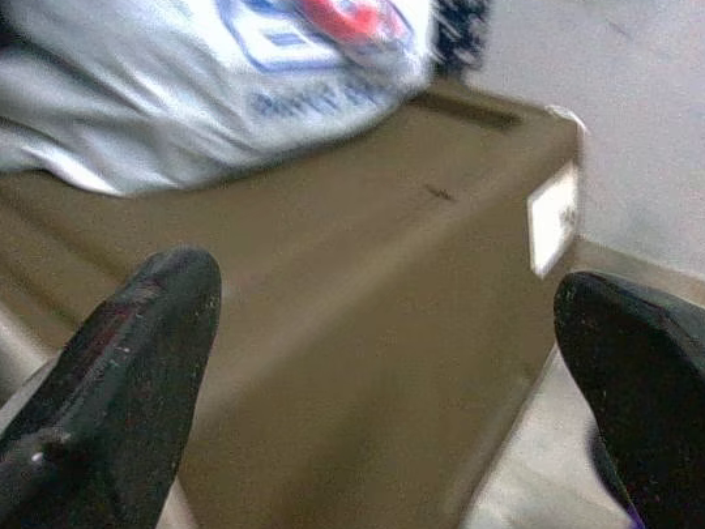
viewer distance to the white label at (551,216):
32.7 centimetres.
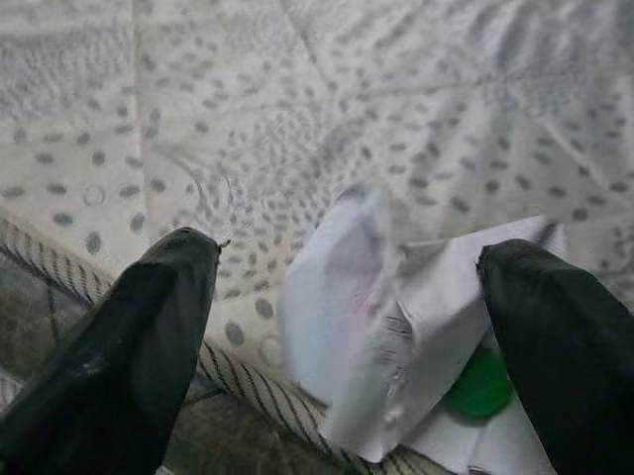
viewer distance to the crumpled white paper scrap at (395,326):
9.7 centimetres.
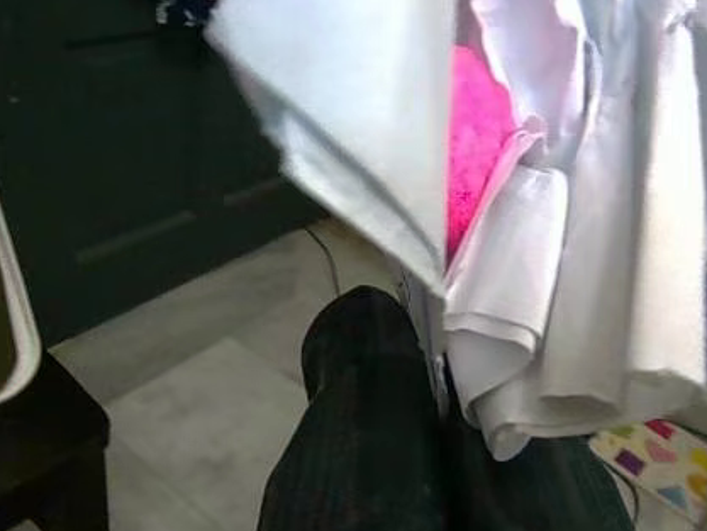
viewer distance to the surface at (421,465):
6.0 centimetres.
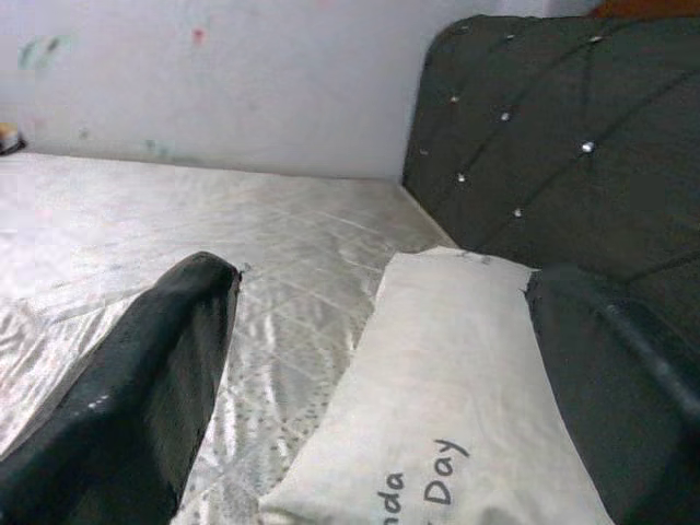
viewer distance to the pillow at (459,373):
47.4 centimetres.
